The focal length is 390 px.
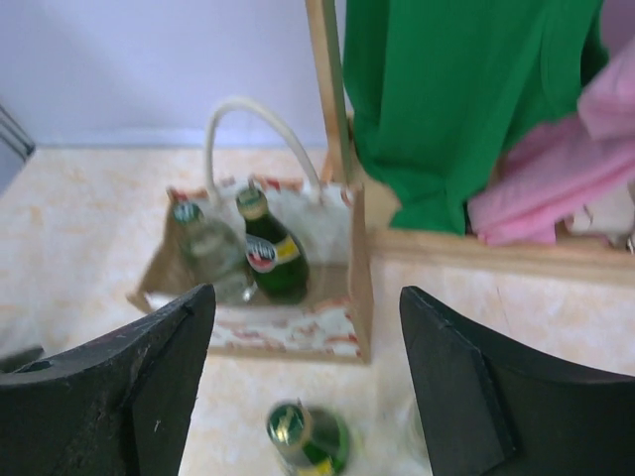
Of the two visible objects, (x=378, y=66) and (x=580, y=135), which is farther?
(x=378, y=66)

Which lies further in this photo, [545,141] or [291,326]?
[545,141]

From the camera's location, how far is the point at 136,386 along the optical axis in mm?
86

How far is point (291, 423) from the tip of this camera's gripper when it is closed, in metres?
0.13

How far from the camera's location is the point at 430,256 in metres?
0.48

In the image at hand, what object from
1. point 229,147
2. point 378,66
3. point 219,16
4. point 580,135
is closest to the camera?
point 580,135

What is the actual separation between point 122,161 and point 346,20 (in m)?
0.49

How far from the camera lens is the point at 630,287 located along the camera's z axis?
0.44 meters

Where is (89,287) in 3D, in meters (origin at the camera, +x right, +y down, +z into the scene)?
(-0.326, 0.066, 0.553)

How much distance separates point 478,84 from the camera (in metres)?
0.33

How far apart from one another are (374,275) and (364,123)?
0.720ft

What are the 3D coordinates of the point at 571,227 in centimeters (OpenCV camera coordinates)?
(29.0, -1.6, 44.0)

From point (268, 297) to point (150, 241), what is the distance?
231mm

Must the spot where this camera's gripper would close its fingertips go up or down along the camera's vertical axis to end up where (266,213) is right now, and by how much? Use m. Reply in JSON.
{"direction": "up", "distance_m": 0.046}

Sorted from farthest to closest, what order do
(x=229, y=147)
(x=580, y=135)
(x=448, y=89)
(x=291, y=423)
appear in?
1. (x=229, y=147)
2. (x=448, y=89)
3. (x=580, y=135)
4. (x=291, y=423)

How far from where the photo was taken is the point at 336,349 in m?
0.44

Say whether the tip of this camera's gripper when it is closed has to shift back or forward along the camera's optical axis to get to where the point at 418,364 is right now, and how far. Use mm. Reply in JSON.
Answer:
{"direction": "back", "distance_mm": 25}

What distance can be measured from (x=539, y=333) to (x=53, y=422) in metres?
0.48

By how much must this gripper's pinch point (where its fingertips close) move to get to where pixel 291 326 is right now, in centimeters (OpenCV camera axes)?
(-1.9, 5.4, 19.0)

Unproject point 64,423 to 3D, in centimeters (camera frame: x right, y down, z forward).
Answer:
(-4.0, 2.9, 6.1)

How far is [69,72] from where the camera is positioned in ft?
2.10

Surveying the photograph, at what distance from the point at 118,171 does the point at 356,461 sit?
1.970ft

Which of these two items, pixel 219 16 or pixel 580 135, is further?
pixel 219 16

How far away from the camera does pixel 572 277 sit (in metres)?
0.45

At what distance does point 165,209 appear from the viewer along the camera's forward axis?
24.28 inches

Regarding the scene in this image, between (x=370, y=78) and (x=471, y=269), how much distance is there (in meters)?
0.27

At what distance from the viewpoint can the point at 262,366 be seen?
0.46m
